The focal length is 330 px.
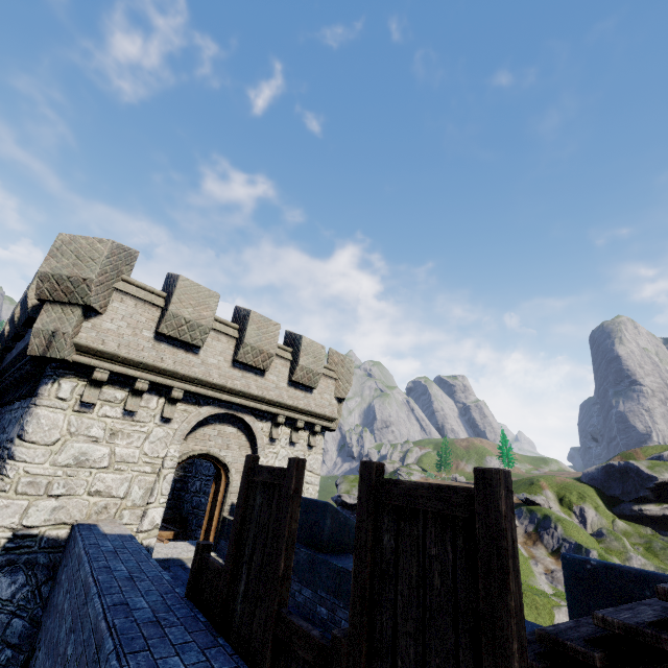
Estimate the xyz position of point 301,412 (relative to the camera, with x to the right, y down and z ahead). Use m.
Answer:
(-1.29, 3.10, 13.15)

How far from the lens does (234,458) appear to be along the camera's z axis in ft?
37.6

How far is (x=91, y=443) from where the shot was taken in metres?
8.31

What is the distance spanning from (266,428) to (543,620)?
30691 mm

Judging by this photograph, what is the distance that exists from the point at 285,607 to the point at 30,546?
25.7 ft

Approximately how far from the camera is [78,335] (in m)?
8.12

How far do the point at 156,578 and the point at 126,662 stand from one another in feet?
7.21

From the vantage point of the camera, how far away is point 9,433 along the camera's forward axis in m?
8.67

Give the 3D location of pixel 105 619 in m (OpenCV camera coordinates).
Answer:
(-2.34, 2.93, 3.43)

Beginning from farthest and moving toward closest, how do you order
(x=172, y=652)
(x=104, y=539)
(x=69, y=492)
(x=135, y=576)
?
(x=69, y=492)
(x=104, y=539)
(x=135, y=576)
(x=172, y=652)

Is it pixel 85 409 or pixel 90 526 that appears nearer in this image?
pixel 90 526

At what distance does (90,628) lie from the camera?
3635 mm

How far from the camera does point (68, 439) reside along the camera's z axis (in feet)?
26.2

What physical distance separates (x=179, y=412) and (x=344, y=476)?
185ft

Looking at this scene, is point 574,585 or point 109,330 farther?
point 109,330

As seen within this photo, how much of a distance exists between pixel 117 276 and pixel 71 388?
3.06m

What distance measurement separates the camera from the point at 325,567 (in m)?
6.61

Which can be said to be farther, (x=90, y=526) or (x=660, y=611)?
(x=90, y=526)

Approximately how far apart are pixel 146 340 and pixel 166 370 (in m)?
0.97

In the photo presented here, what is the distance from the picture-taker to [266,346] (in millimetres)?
11711

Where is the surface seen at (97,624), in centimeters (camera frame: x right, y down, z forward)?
(-245, 302, 347)

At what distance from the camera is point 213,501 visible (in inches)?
434

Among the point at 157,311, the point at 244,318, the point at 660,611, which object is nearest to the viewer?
the point at 660,611
